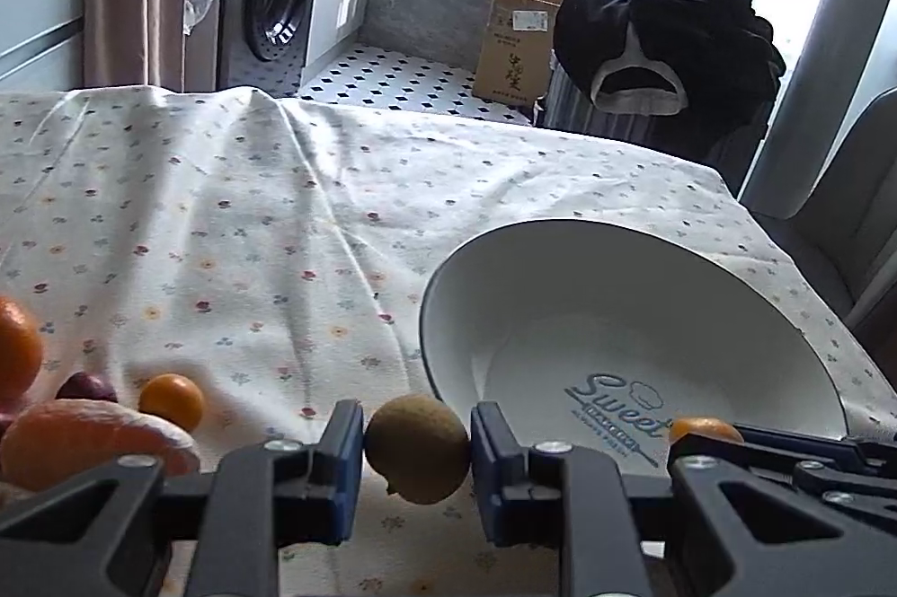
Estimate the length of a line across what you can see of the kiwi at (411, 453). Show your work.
Real size ≈ 1.9 cm
Opposite edges: (382, 475), (458, 419)
Size in the image = √((458 − 382)² + (475 − 419)²) = 94 px
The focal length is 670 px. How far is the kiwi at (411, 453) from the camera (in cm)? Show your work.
Depth = focal length × real size / size in the image = 670 × 1.9 / 94 = 13.5 cm
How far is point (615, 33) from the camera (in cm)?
114.3
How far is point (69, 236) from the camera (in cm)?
32.3
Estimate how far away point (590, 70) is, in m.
1.185
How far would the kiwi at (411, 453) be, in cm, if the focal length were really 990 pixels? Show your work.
Depth = focal length × real size / size in the image = 990 × 1.9 / 94 = 20.0 cm
